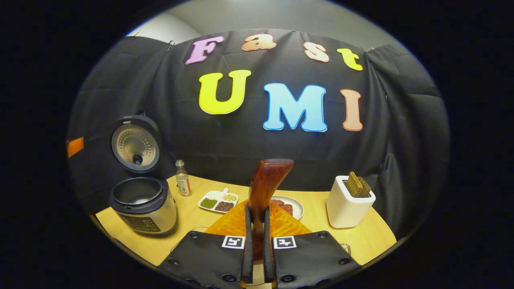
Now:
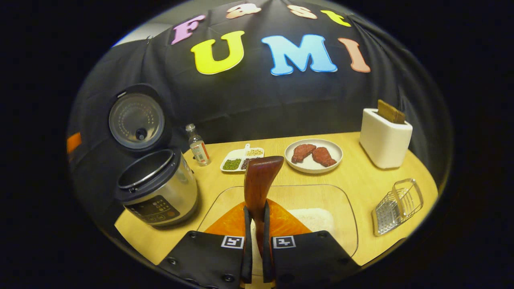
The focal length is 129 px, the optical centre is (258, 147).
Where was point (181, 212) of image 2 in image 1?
[162, 230]
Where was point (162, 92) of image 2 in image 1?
[165, 114]
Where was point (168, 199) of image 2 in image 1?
[153, 219]
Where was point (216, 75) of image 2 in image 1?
[214, 116]
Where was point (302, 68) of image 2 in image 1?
[293, 126]
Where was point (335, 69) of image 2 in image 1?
[324, 129]
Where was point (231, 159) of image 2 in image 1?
[209, 198]
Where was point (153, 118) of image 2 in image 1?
[150, 150]
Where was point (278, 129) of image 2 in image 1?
hidden
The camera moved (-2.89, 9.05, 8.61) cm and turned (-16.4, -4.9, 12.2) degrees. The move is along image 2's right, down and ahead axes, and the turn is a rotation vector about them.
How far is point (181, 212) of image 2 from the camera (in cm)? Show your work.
Match in image 1: (162, 230)
Lens distortion: too large to triangulate
Depth by eye ≈ 22.8 cm
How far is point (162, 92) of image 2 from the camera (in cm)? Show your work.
Match in image 1: (165, 114)
Lens distortion: too large to triangulate
Depth by eye ≈ 60.3 cm
